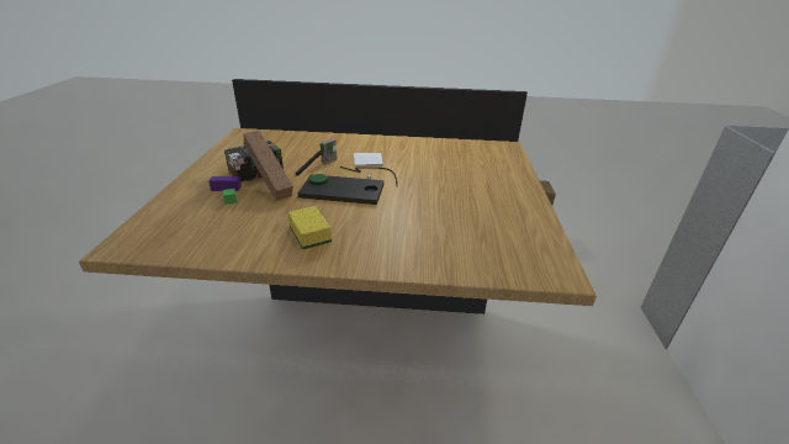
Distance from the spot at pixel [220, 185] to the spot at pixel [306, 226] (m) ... 0.352 m
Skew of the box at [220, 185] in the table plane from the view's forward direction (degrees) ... 87°
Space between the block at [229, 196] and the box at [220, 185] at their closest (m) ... 0.033 m
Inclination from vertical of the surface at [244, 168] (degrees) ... 0°
